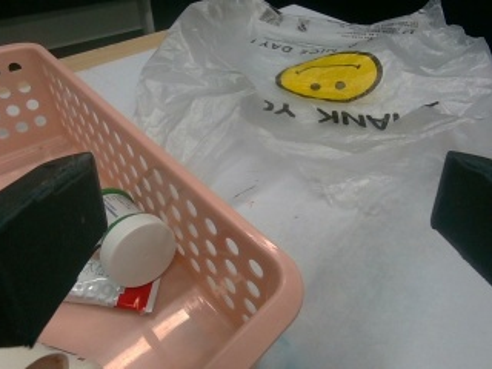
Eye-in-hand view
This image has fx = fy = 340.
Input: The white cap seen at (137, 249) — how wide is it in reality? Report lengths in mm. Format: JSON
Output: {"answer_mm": 39}
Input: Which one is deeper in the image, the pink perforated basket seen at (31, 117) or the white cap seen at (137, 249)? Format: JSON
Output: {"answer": "pink perforated basket"}
